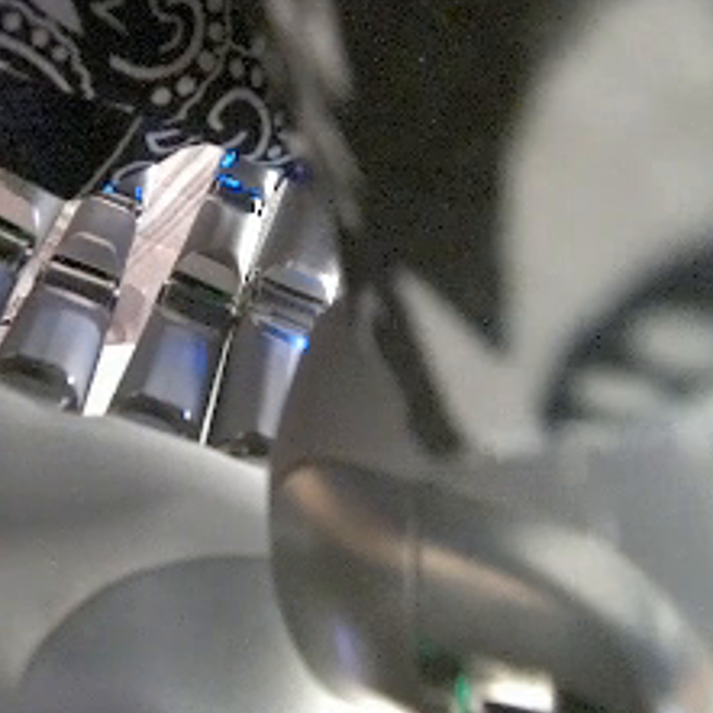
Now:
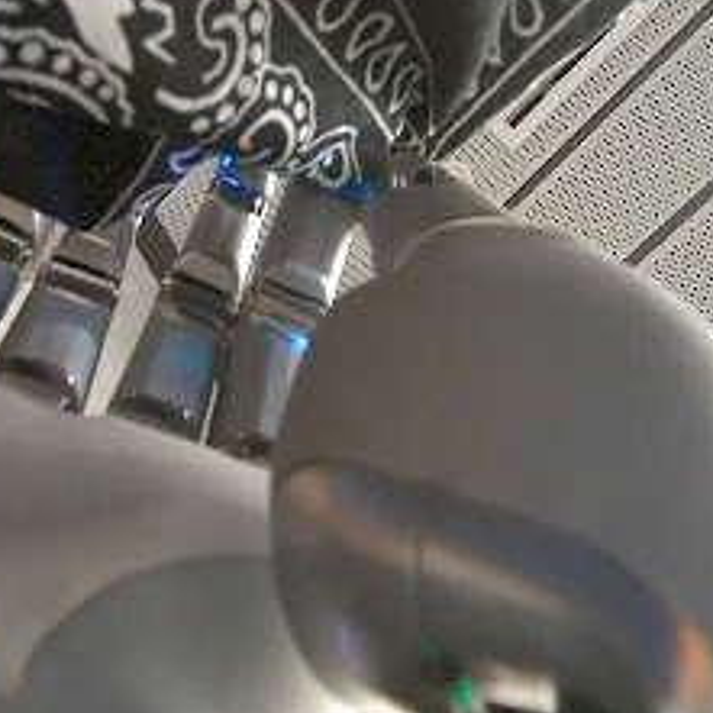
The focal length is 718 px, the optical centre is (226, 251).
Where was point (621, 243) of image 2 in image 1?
out of view
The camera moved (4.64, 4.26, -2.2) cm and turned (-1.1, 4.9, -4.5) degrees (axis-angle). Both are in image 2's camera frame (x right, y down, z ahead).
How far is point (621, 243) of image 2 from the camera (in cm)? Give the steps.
Same point in image 1: out of view, so can't triangulate
Depth by eye ≈ 114.6 cm
